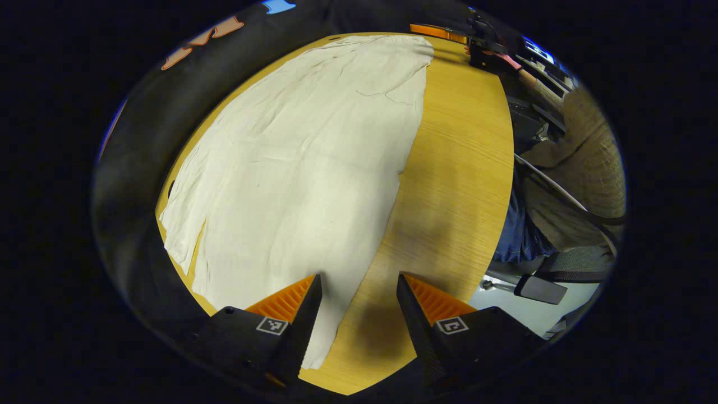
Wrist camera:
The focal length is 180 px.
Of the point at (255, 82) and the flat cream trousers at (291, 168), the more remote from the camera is the point at (255, 82).
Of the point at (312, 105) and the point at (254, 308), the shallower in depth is the point at (254, 308).
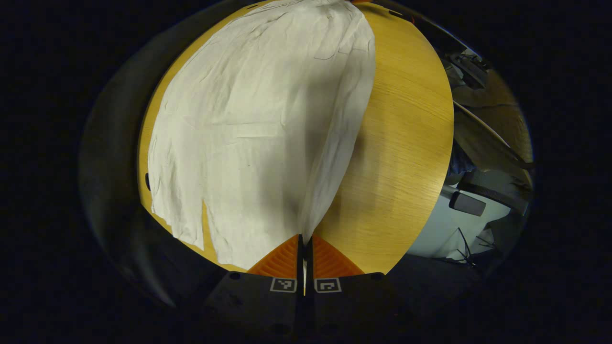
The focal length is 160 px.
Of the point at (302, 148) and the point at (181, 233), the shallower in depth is the point at (302, 148).
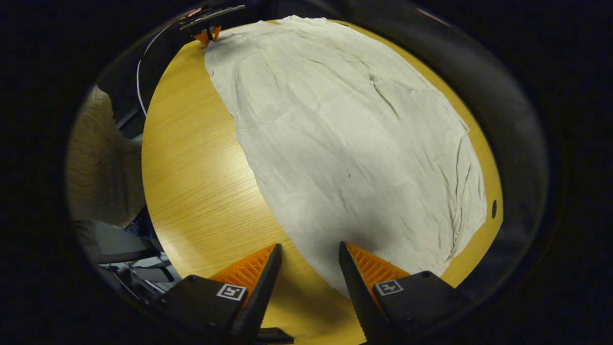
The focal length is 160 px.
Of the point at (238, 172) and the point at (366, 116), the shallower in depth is the point at (238, 172).
